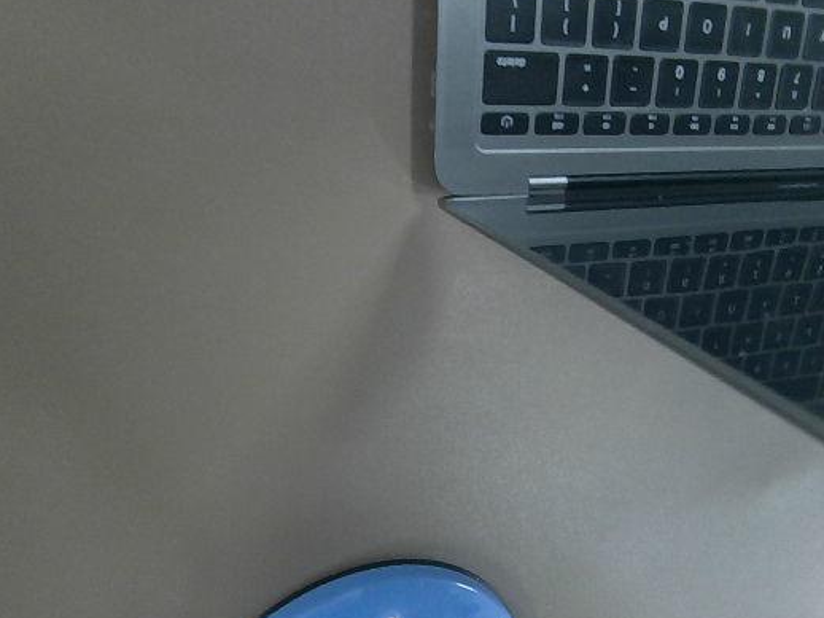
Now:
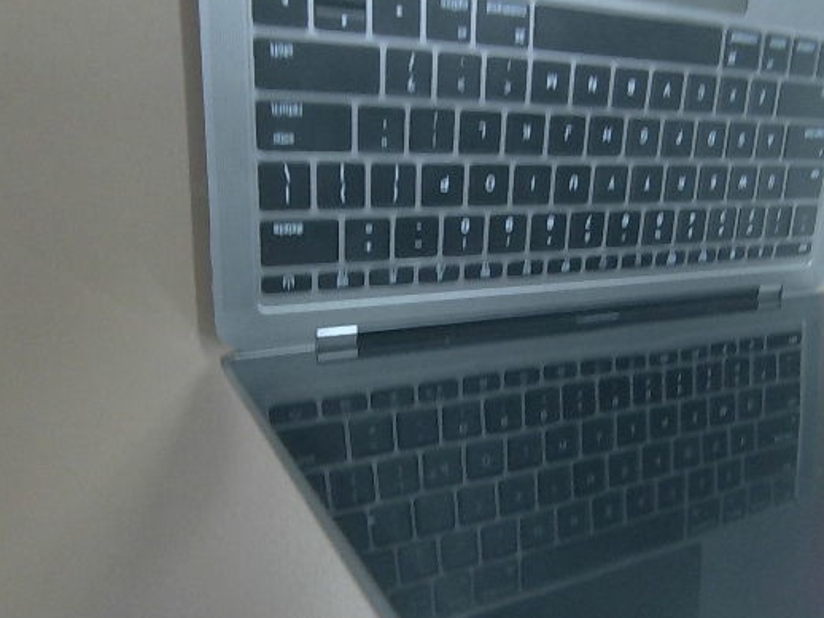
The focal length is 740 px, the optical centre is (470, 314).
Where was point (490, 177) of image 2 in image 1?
[708, 21]
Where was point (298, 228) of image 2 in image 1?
[520, 62]
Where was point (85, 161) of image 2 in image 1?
out of view
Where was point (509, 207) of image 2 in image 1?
[724, 55]
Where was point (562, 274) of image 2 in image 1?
[767, 134]
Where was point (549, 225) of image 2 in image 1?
[759, 78]
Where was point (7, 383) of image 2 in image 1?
[235, 214]
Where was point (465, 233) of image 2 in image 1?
[679, 80]
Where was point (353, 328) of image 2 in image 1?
[563, 180]
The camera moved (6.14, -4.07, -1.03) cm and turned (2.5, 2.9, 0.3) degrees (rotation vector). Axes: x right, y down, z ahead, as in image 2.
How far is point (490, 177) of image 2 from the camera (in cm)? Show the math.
Same point in image 1: (708, 21)
Lens distortion: small
Without the rotation = (708, 21) rotated by (-2.5, -2.9, -0.3) degrees = (662, 61)
Shift in x = 662 − 490 = 172 px
Pixels from centre = 662 − 470 = 192 px
Depth = (focal length × move right − pixels from centre × move ahead) ÷ shift = (740 × 6.14 − 192 × (-1.03)) ÷ 172 = (4543.6 − (-197.76)) ÷ 172 = 4741.36 ÷ 172 = 27.6 cm
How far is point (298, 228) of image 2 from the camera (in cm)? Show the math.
Same point in image 1: (520, 62)
Lens distortion: small
Without the rotation = (520, 62) rotated by (-2.5, -2.9, -0.3) degrees = (481, 98)
Shift in x = 481 − 298 = 183 px
Pixels from centre = 481 − 470 = 11 px
Depth = (focal length × move right − pixels from centre × move ahead) ÷ shift = (740 × 6.14 − 11 × (-1.03)) ÷ 183 = (4543.6 − (-11.33)) ÷ 183 = 4554.93 ÷ 183 = 24.9 cm
